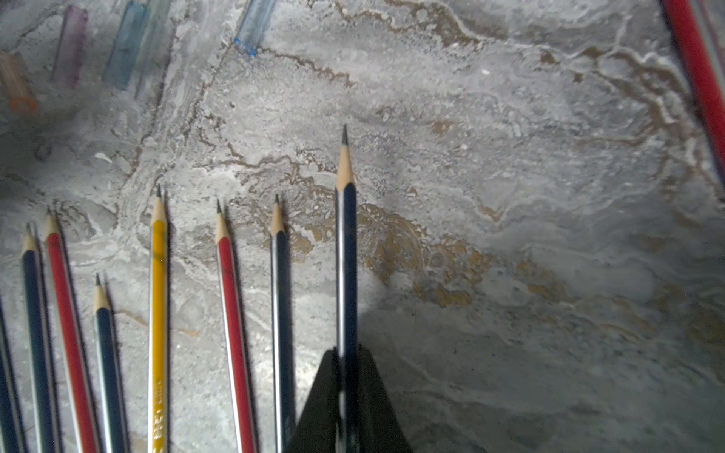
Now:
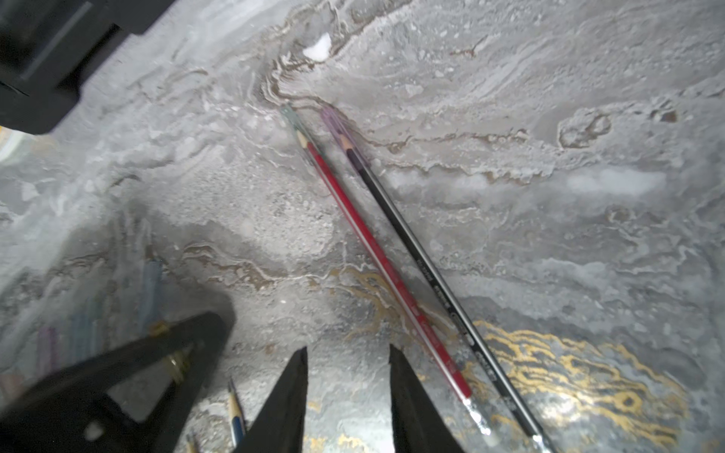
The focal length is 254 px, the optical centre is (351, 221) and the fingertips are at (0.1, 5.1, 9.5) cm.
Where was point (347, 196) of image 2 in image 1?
out of view
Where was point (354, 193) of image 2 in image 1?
out of view
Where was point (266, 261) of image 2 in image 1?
[474, 10]
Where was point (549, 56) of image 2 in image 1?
out of view
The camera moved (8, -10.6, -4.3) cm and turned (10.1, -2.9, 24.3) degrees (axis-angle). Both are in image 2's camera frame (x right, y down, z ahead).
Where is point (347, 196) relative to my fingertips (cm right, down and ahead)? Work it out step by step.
Match in image 1: out of view, so can't triangulate
Depth by eye ≈ 15.4 cm
Right of the camera = (x − centre x) × depth / focal length = (347 − 351) × 15.4 / 254 = -0.2 cm
Down from the camera = (y − centre y) × depth / focal length = (196 − 221) × 15.4 / 254 = -1.5 cm
Offset = (right, down, depth) − fingertips = (-0.2, -1.5, 15.4) − (0.1, 5.1, 9.5) = (-0.3, -6.6, 5.9) cm
Between the fingers? no
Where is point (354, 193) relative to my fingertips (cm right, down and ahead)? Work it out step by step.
Match in image 1: out of view, so can't triangulate
Depth by eye ≈ 15.4 cm
Right of the camera = (x − centre x) × depth / focal length = (354 − 351) × 15.4 / 254 = 0.2 cm
Down from the camera = (y − centre y) × depth / focal length = (193 − 221) × 15.4 / 254 = -1.7 cm
Offset = (right, down, depth) − fingertips = (0.2, -1.7, 15.4) − (0.1, 5.1, 9.5) = (0.1, -6.8, 5.9) cm
Between the fingers? no
